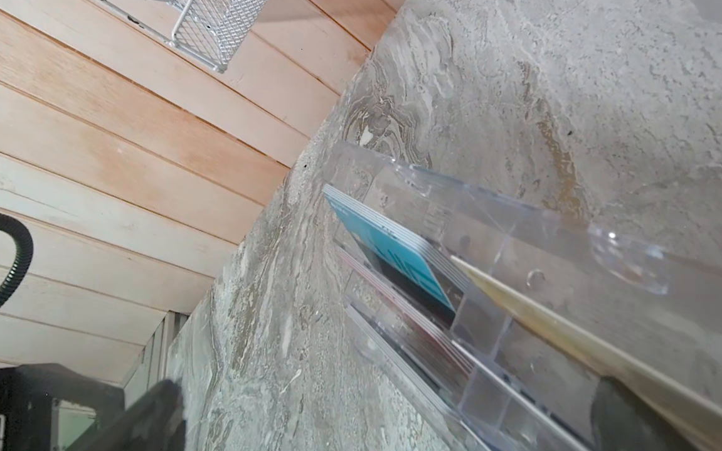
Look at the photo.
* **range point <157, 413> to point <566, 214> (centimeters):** 19.5
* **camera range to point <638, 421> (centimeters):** 8.4
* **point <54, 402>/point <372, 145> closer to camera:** point <54, 402>
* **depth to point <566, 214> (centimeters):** 21.4
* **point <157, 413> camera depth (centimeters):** 8.8
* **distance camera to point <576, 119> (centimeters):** 22.6
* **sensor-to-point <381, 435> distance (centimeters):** 26.6
